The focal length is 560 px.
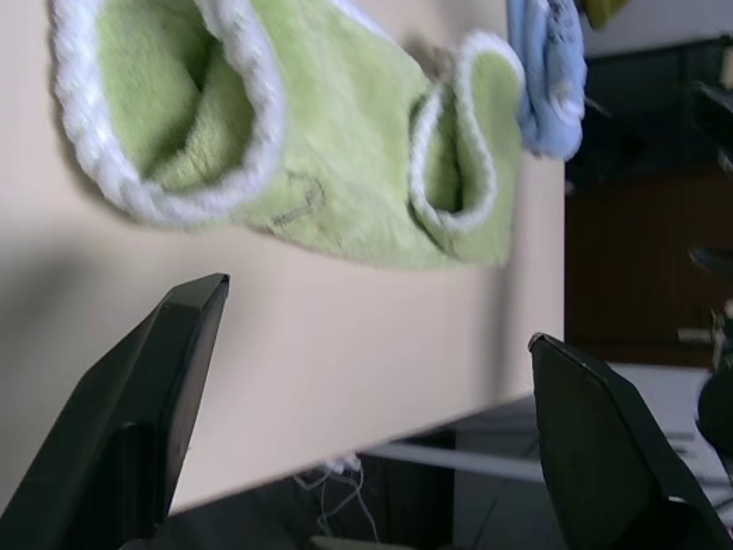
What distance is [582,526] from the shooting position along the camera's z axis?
0.313 ft

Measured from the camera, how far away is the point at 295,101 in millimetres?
202

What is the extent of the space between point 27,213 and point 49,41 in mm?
45

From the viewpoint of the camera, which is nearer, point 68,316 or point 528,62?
point 68,316

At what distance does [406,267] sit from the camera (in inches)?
12.31

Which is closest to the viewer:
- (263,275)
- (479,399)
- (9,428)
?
(9,428)

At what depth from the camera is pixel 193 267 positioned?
0.185 metres

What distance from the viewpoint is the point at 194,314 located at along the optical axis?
0.314ft

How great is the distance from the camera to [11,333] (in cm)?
13.4

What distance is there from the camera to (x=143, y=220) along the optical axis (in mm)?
162

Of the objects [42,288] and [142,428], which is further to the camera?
[42,288]

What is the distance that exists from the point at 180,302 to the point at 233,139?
0.081 metres

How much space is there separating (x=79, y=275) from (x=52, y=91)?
4.8 centimetres

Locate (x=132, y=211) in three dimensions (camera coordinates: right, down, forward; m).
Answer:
(-0.066, -0.018, 0.155)

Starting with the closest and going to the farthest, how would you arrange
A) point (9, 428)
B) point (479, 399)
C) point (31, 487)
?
point (31, 487) < point (9, 428) < point (479, 399)

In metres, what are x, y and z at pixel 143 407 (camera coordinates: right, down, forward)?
(-0.031, 0.018, 0.076)

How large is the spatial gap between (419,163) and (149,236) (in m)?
0.153

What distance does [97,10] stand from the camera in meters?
0.148

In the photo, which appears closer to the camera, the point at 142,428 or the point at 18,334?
the point at 142,428

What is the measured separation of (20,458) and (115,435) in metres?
0.088

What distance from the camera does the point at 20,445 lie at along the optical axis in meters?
0.136

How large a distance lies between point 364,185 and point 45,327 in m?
0.142

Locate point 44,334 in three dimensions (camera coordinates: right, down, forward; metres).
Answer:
(-0.084, 0.015, 0.141)
